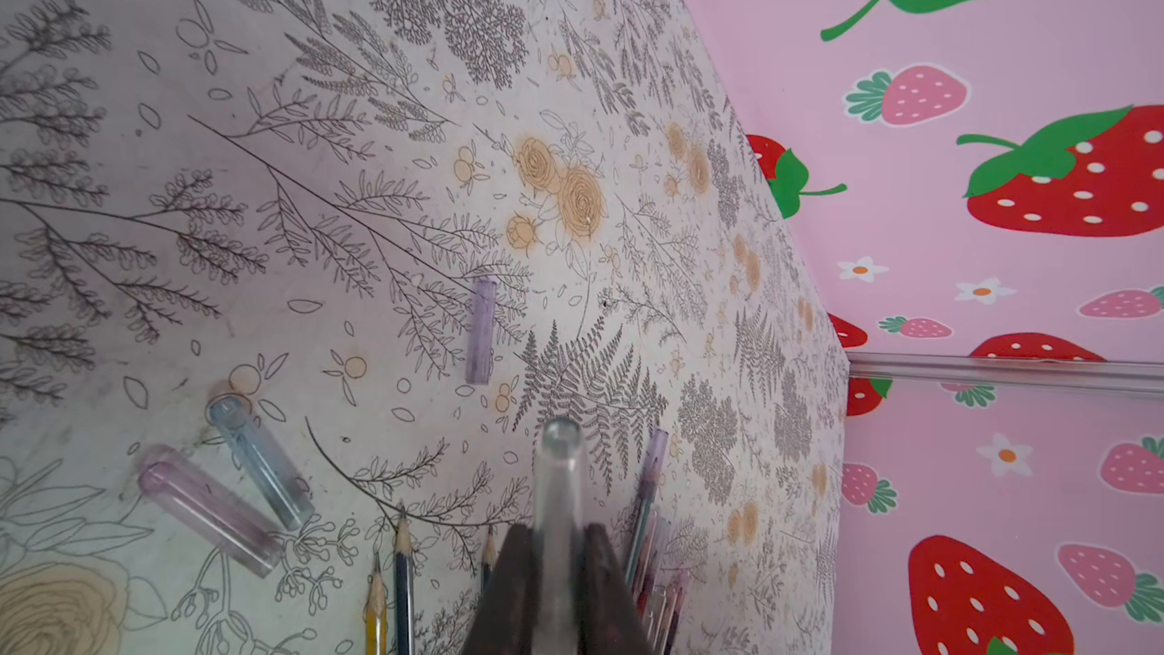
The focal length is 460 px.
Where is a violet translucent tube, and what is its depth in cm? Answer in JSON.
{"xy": [206, 508], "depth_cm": 13.7}
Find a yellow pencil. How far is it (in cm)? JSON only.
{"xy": [377, 605], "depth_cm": 17.4}
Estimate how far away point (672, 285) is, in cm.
35.7
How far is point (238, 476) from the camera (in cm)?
14.8
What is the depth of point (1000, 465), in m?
0.658
